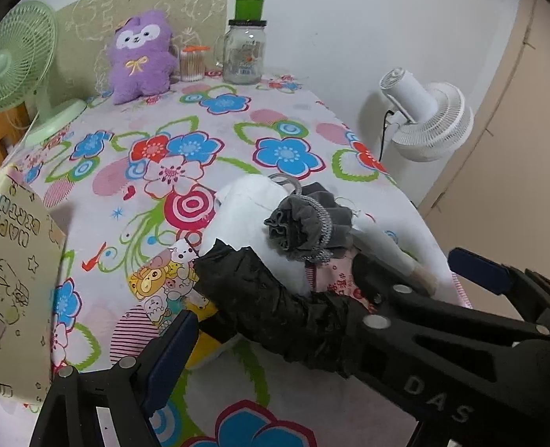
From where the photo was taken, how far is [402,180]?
3.478 feet

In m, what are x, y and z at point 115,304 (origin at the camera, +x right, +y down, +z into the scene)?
(-0.117, 0.056, 0.141)

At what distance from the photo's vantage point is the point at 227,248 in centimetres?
12.5

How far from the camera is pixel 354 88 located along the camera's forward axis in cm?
63.8

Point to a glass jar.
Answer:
(244, 54)

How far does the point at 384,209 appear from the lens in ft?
0.768

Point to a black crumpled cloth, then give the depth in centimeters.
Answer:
[272, 307], 11.2 centimeters

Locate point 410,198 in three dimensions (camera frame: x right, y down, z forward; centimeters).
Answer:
(74.6, -15.6, 119.3)

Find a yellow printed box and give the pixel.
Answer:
(0,287)

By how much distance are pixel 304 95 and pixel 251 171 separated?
26.8 centimetres

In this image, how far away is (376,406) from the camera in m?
0.115

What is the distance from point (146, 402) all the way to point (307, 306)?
0.092m

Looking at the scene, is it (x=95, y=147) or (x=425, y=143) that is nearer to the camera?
(x=95, y=147)

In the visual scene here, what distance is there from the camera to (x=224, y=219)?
16.4cm

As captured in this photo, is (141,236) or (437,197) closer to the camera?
(141,236)

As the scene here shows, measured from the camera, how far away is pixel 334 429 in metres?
0.105

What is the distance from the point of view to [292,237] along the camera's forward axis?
0.138 metres

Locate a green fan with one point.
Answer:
(8, 63)

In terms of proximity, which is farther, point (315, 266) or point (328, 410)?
point (315, 266)

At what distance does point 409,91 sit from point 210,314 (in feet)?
2.139

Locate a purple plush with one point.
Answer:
(137, 54)

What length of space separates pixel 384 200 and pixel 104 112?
1.606 feet

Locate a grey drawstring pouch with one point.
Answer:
(303,224)
